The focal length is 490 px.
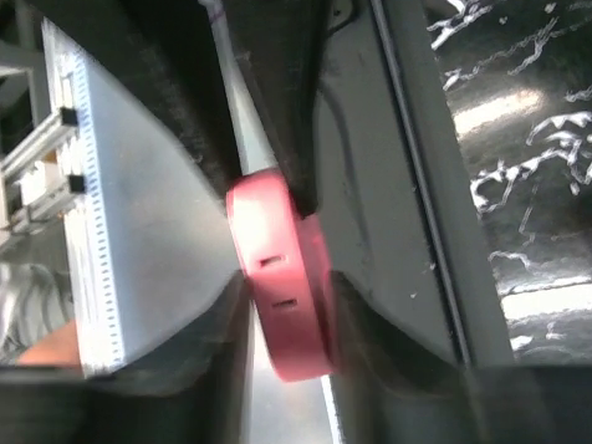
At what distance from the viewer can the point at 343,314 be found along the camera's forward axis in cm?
11.0

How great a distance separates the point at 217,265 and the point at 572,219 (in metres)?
0.35

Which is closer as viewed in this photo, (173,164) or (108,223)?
(173,164)

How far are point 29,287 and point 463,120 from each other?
3.022 feet

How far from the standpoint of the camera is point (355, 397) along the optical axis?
9.3 centimetres

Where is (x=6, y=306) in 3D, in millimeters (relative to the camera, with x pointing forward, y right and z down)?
(946, -564, 165)

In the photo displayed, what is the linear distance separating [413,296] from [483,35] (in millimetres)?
200

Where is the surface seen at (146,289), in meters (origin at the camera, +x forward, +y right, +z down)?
(0.621, -0.191, 0.085)

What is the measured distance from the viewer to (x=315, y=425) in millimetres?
445

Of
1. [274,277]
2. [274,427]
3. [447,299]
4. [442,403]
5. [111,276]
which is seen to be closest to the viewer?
[442,403]

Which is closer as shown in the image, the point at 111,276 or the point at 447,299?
the point at 447,299

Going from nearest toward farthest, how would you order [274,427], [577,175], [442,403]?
[442,403]
[577,175]
[274,427]

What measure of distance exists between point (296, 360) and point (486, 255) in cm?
25.1

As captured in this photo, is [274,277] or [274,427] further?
[274,427]

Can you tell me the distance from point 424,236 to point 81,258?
0.55m

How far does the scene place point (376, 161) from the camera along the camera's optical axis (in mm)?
400

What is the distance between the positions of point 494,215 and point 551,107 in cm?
8.0

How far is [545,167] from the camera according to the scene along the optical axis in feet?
1.05

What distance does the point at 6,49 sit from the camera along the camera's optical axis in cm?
216.4

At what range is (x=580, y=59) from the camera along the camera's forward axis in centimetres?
30.5

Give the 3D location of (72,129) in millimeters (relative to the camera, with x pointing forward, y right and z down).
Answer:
(738, -340, -140)

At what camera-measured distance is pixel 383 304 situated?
15.57 inches

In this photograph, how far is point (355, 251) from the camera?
0.41 metres
